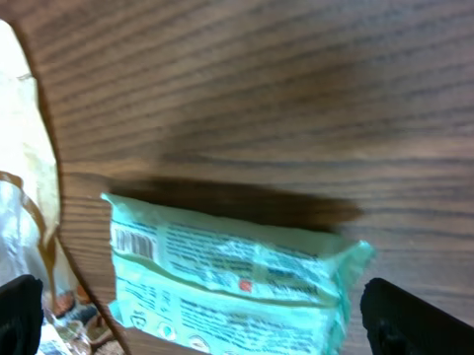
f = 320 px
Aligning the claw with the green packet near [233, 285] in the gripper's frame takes 0.011 m right and 0.032 m down.
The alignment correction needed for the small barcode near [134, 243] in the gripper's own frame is 0.038 m left and 0.026 m down.
